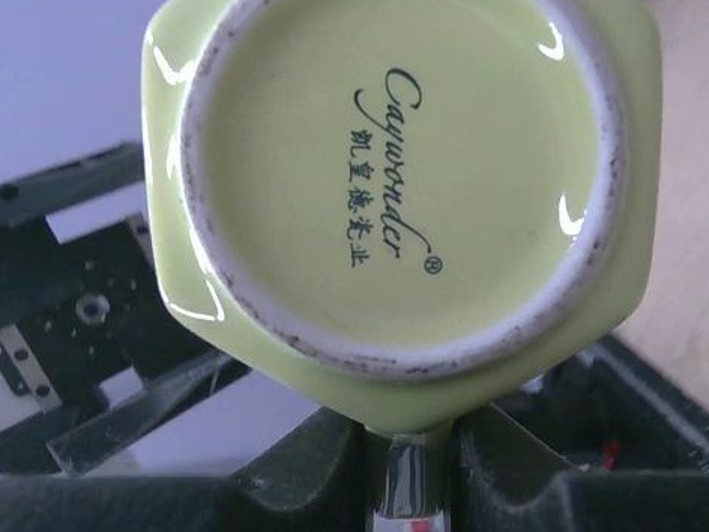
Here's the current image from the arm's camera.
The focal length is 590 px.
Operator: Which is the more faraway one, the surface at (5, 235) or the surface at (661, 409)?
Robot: The surface at (661, 409)
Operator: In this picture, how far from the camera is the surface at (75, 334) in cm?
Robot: Approx. 31.4 cm
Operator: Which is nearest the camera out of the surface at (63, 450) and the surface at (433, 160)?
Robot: The surface at (433, 160)
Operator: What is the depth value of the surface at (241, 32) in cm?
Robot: Approx. 7.0 cm
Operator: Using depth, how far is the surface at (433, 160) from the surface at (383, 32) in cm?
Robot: Approx. 1.6 cm
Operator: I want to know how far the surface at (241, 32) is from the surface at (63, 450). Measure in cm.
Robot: Approx. 27.5 cm
